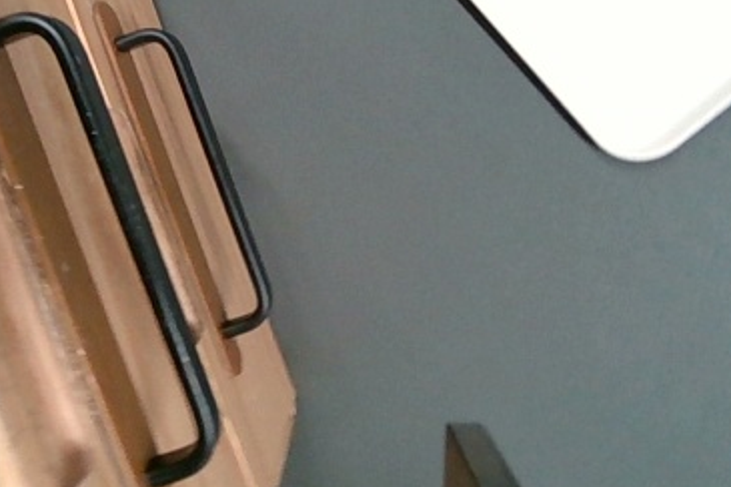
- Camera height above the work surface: 52cm.
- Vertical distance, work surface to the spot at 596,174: 0cm.
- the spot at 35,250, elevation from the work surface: 30cm.
